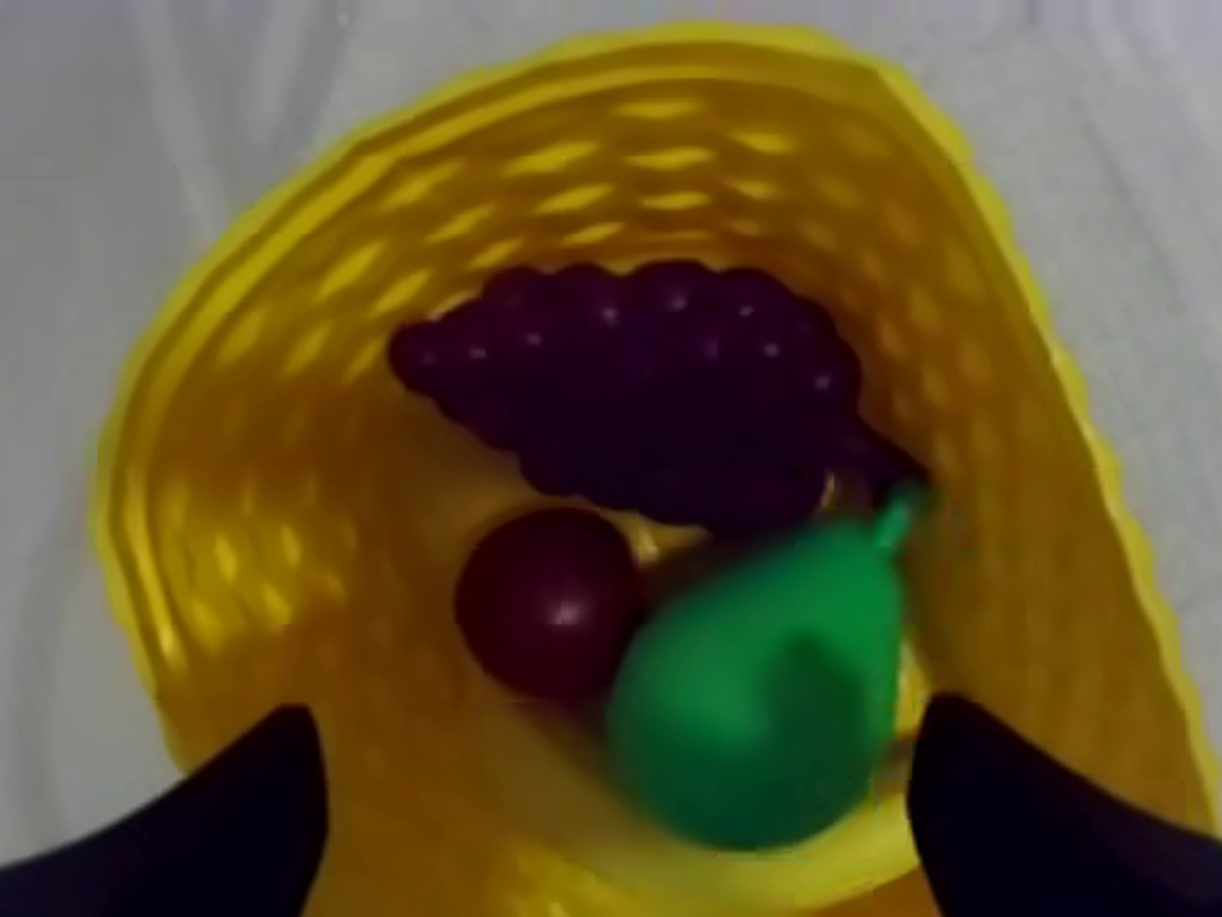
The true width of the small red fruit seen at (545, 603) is 4.4 centimeters.
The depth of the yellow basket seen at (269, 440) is 21.5 centimeters.
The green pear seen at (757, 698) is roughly 6.6 centimeters across.
